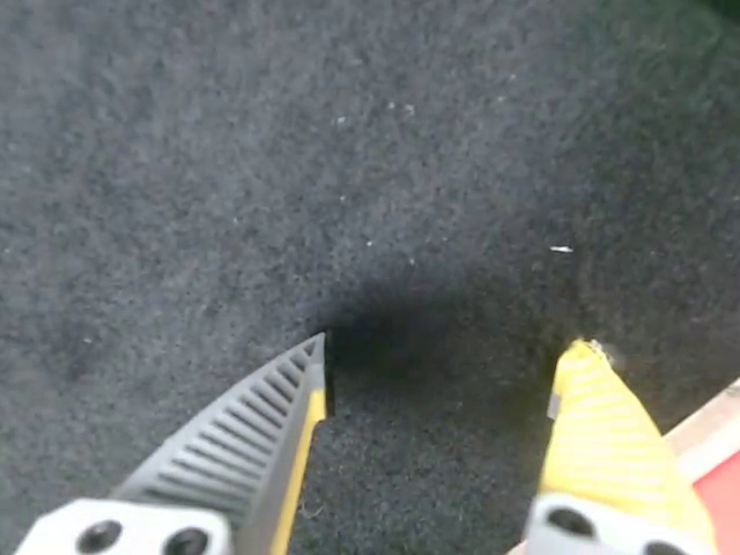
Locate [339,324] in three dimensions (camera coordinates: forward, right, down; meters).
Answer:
(0.119, -0.004, 0.012)

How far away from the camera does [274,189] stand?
10.6 cm

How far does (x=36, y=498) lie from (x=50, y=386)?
0.125 feet

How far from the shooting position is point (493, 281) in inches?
4.53

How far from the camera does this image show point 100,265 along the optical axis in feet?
0.368

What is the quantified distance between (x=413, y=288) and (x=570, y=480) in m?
0.049

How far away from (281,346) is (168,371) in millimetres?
28

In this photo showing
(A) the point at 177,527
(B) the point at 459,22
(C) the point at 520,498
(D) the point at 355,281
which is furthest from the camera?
(C) the point at 520,498

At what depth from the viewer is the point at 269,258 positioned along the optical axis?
11.2 cm

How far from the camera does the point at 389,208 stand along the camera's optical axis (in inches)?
4.25

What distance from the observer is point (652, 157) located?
0.105 metres

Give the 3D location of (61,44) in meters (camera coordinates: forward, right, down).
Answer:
(0.095, -0.053, -0.041)

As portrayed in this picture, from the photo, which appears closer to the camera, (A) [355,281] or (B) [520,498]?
(A) [355,281]

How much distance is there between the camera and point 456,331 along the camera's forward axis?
120mm

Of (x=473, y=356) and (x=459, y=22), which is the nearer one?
(x=459, y=22)

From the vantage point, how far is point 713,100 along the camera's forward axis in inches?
3.95

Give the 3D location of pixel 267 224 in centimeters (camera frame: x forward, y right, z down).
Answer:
(10.9, -1.9, -1.0)

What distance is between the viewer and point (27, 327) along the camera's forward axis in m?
0.118

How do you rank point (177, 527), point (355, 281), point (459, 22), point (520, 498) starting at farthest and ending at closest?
point (520, 498) → point (355, 281) → point (459, 22) → point (177, 527)

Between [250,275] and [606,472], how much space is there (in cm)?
7.6

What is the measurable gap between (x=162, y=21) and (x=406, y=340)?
8.0 centimetres

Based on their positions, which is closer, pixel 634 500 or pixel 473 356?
pixel 634 500

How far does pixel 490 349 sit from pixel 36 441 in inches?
4.47
